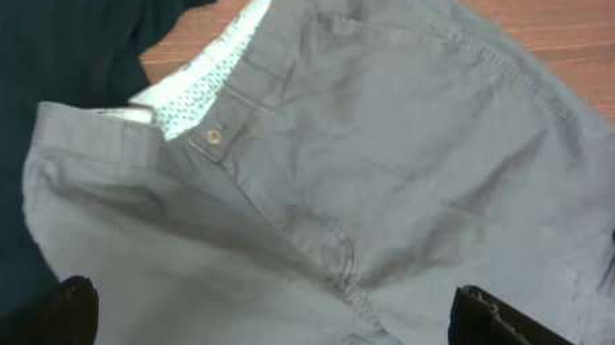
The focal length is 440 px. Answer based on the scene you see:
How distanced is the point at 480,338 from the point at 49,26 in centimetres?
45.3

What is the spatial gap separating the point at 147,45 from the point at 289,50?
0.473 ft

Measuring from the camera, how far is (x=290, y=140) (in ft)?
1.45

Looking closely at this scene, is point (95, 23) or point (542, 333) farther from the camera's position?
point (95, 23)

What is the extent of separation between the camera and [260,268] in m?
0.41

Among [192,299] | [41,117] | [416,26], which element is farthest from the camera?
[416,26]

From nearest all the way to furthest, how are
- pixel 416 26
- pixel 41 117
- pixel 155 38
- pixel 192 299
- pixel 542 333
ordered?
pixel 542 333
pixel 41 117
pixel 192 299
pixel 155 38
pixel 416 26

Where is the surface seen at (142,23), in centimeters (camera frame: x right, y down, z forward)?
(-16.6, -15.0, 42.1)

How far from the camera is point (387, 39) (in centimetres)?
46.1

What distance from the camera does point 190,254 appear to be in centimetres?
38.9

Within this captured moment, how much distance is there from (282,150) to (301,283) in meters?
0.13

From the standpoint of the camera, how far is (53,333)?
0.08m

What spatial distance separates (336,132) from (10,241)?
0.32 metres

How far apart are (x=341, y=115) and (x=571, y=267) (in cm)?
28.2

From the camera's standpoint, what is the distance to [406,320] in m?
0.45

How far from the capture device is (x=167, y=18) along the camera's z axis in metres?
0.43

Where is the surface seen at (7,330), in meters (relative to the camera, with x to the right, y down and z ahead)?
(-0.047, 0.025, 0.066)

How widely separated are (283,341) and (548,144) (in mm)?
339

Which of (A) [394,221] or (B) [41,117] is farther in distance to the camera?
(A) [394,221]

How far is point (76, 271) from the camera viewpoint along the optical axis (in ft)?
1.15

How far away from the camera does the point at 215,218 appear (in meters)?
0.42

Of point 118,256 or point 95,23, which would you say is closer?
point 118,256

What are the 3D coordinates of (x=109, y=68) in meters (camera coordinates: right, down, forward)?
(-0.190, -0.101, 0.404)
